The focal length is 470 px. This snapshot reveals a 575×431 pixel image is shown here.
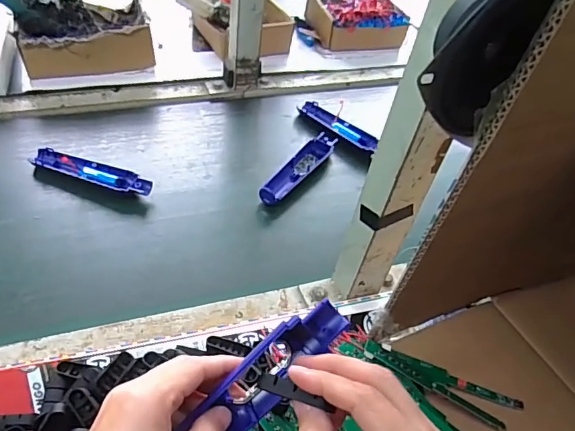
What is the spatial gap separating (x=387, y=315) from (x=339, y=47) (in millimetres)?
684

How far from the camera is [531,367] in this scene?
1.684 ft

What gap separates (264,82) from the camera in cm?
86.7

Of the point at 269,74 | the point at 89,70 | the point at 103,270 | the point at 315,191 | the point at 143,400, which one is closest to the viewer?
the point at 143,400

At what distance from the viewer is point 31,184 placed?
0.613 m

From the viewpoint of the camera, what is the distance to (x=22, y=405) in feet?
1.243

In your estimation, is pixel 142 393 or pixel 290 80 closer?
pixel 142 393

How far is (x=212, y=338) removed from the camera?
44.1 cm

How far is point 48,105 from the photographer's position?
75.0cm

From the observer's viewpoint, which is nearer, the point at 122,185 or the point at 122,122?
the point at 122,185

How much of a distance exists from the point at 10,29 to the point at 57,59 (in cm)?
8.8

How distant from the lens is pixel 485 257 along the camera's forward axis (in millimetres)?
487

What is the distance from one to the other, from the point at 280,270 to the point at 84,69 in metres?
0.482

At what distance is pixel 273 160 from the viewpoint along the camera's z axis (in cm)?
72.9

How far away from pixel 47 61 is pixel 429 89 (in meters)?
0.667

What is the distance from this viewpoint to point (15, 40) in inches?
29.65

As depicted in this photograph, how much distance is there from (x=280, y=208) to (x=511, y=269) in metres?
0.289

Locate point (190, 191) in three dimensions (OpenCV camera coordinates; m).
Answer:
(-0.133, -0.031, 0.647)

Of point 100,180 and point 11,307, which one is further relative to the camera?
point 100,180

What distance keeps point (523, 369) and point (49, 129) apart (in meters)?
0.710

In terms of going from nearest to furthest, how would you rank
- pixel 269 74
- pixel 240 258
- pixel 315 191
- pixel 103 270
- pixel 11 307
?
pixel 11 307 → pixel 103 270 → pixel 240 258 → pixel 315 191 → pixel 269 74

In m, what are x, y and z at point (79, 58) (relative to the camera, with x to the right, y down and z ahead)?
(-0.331, -0.245, 0.763)

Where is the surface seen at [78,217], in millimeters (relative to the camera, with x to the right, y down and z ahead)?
(-264, 3, 583)
